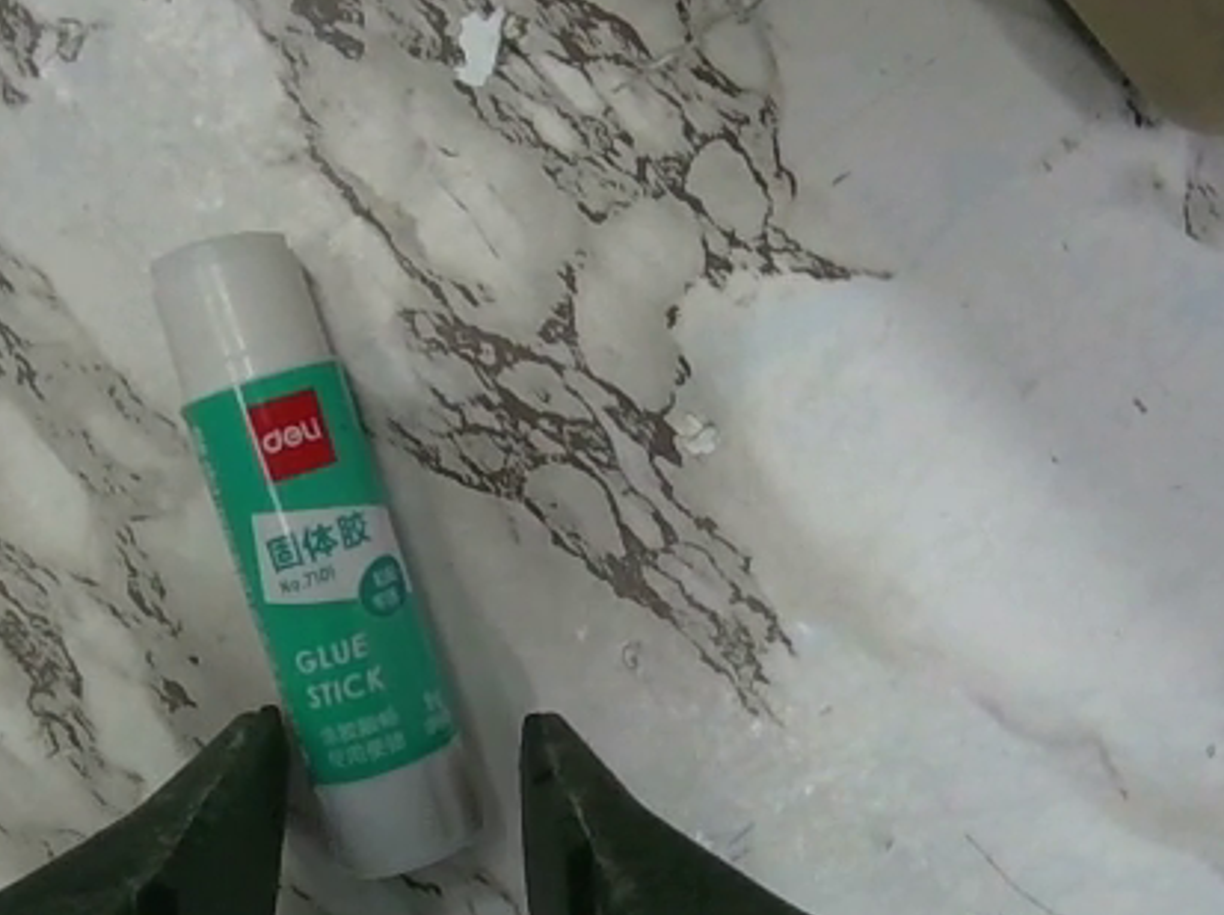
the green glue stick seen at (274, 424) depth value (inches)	5
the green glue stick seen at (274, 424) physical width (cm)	2
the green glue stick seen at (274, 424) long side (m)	0.08
